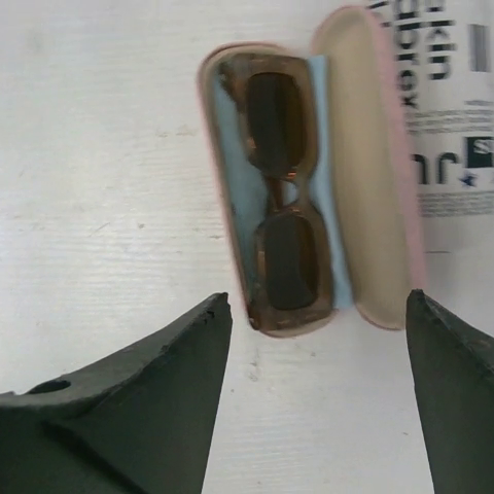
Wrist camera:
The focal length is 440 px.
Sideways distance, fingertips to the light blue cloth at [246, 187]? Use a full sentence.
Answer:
Compared with the fingertips, the light blue cloth at [246, 187] sits off to the side by 0.035 meters to the left.
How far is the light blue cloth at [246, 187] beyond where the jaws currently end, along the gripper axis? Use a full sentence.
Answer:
Counting only the direction the gripper points, the light blue cloth at [246, 187] is ahead of the jaw tips by 0.095 meters.
